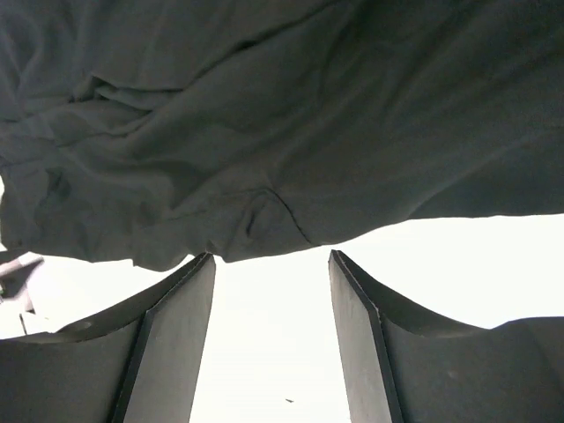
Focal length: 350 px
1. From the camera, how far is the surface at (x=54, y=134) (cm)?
Maybe 38.2 centimeters.
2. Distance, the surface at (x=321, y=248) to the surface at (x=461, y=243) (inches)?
Straight line: 3.9 inches.
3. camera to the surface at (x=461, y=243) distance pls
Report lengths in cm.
Roughly 21.0 centimeters.
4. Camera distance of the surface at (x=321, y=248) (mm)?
The depth is 267 millimeters.
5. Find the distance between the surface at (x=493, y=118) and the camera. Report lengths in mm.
Somewhere near 178 millimeters.
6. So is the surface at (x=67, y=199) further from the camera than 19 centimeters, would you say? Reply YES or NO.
YES.
